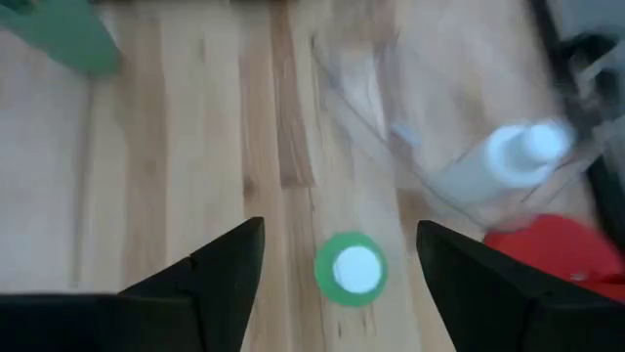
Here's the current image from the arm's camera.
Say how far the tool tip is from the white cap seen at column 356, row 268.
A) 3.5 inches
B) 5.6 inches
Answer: A
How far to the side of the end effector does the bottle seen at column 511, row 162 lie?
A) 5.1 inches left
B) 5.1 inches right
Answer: B
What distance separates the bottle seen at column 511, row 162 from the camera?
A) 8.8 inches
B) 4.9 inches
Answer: A
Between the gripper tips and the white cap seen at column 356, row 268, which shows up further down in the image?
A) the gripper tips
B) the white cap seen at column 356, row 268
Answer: B
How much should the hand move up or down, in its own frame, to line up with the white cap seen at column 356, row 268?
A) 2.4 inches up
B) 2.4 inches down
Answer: B
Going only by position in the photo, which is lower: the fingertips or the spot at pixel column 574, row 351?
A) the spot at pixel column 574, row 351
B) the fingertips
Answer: A
